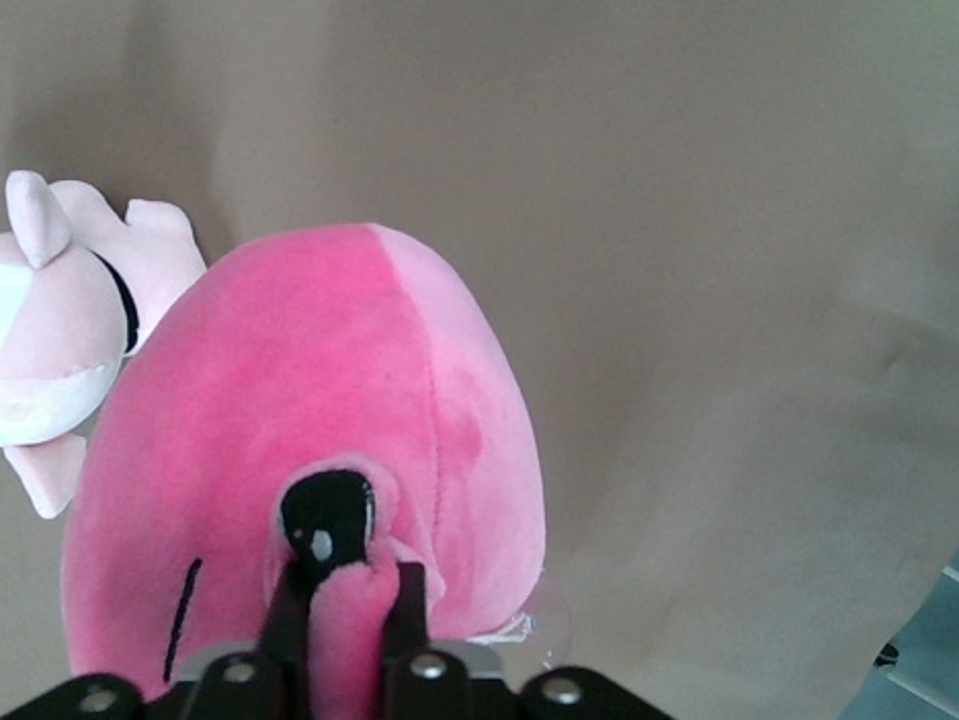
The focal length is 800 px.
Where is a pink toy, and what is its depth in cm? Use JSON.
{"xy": [332, 347], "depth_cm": 18.3}
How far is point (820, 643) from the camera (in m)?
0.722
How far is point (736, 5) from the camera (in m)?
0.498
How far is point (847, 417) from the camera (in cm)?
62.8
